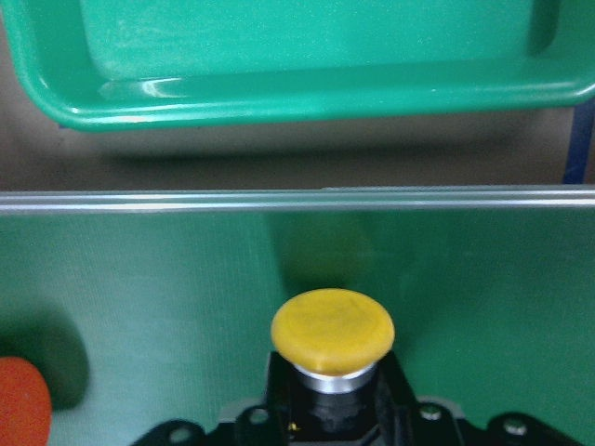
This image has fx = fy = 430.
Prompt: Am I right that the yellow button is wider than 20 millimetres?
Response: yes

